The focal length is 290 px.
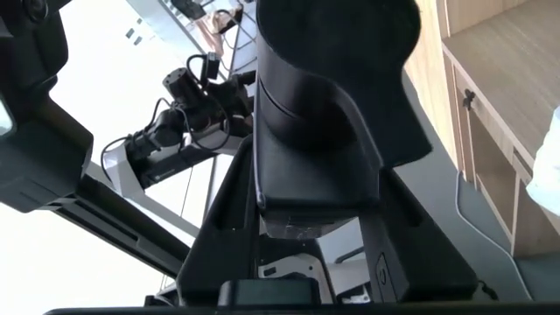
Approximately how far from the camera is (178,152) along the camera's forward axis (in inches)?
21.27
